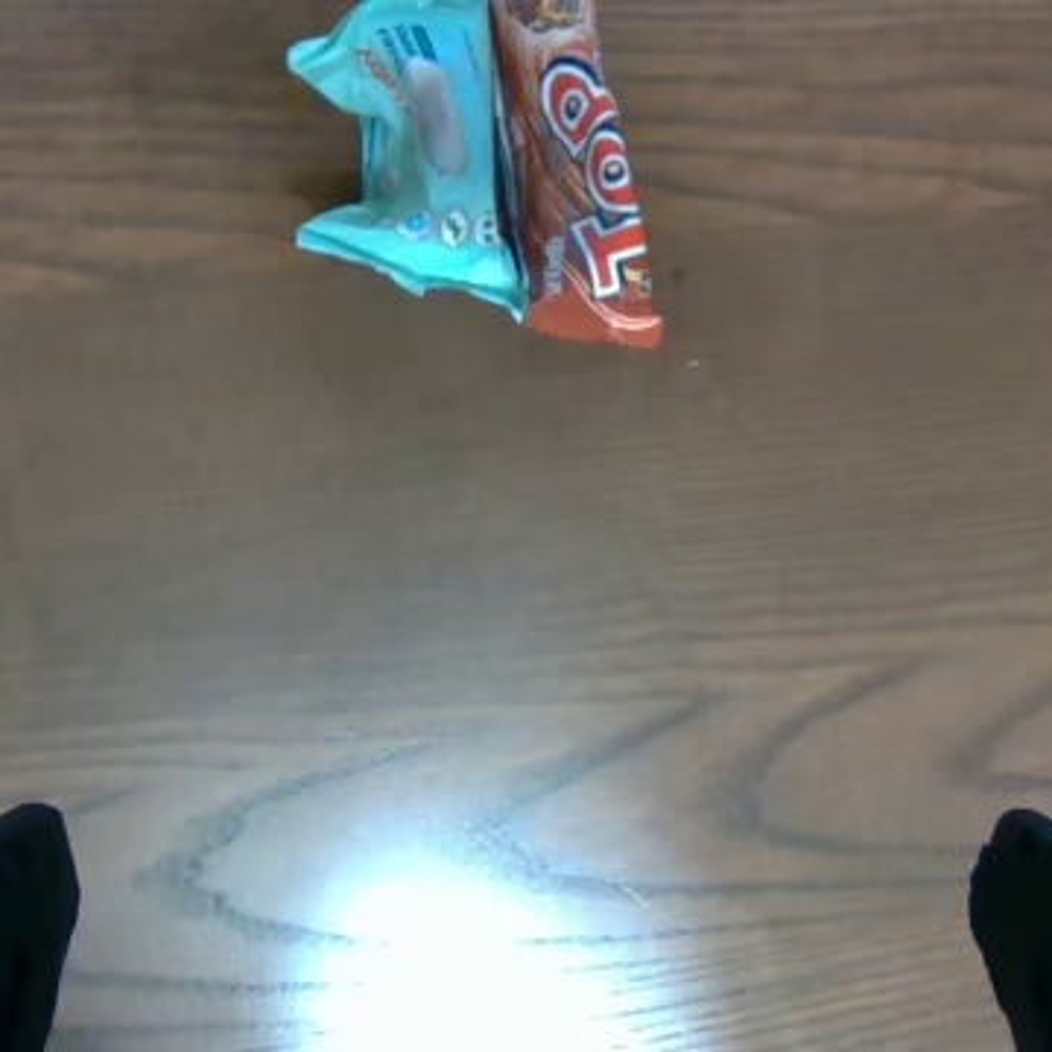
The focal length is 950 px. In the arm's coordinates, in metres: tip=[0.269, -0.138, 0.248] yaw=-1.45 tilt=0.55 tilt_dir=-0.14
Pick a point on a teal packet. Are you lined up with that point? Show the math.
Teal packet: at (398, 68)
Spot straight below the gripper: (407, 669)
Gap right in the image: about -0.008 m
Gap up in the image: about 0.202 m
Image right, in the arm's axes = (cos(yaw), sin(yaw)) = (cos(-1.45), sin(-1.45)) = (0.121, -0.993)
Image up, in the arm's axes = (-sin(yaw), cos(yaw)) = (0.993, 0.121)
Move = gap right * image right + gap up * image up = -0.008 * (0.121, -0.993) + 0.202 * (0.993, 0.121) = (0.200, 0.032) m
New position = tip + move = (0.269, -0.138) + (0.200, 0.032) = (0.469, -0.106) m
Distance to move = sqrt(0.200^2 + 0.032^2) = 0.203 m
Lined up (within 0.02 m)? 0.203 >= 0.02, so no
